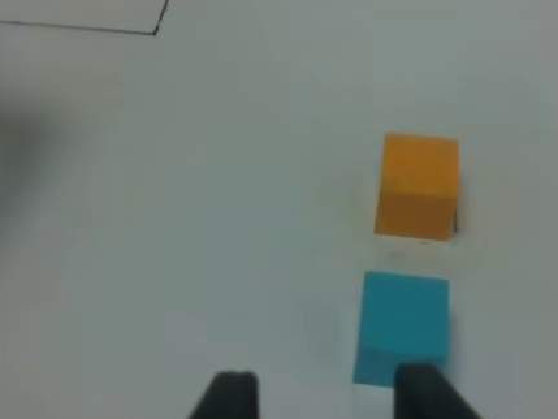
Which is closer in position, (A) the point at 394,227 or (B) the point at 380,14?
(A) the point at 394,227

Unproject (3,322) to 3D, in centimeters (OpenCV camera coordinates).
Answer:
(-13.8, 5.6, 40.1)

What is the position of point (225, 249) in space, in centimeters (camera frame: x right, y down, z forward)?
(-2.9, 2.2, 43.0)

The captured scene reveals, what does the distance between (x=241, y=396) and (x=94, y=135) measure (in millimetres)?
395

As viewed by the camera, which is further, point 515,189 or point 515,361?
point 515,189

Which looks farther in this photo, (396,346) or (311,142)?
(311,142)

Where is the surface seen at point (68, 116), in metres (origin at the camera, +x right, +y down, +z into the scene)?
(-0.129, -0.057, 0.489)

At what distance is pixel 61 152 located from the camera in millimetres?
471

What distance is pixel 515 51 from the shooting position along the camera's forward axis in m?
0.531

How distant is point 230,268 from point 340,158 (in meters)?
0.101

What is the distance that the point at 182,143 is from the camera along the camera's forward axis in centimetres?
47.7

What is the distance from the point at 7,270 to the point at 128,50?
179 millimetres

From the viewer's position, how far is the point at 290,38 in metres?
0.536

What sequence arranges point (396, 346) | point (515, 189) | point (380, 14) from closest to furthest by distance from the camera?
point (396, 346), point (515, 189), point (380, 14)

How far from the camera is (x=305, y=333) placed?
39.8cm

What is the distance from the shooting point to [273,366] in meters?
0.388

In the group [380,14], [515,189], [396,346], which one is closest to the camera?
[396,346]

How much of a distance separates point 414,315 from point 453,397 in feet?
0.876

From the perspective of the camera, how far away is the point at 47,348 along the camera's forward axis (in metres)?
0.392

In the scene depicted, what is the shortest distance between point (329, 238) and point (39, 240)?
15.7 cm

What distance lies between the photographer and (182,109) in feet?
1.621

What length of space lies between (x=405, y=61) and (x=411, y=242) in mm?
147

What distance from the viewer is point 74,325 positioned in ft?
1.312
